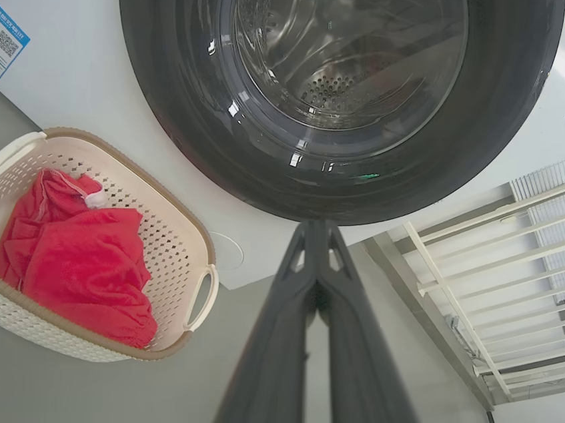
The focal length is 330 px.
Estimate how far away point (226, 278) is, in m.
0.634
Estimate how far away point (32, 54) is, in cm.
41.3
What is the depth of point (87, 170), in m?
0.438
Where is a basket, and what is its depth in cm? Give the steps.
Pixel: (65, 148)
Edges: (27, 339), (141, 169)
Apparent size = √((141 - 27)² + (339 - 169)²) = 205 px
Physical size ≈ 23.4 cm
Depth = focal length · physical size / apparent size = 330 · 23.4 / 205 = 37.7 cm
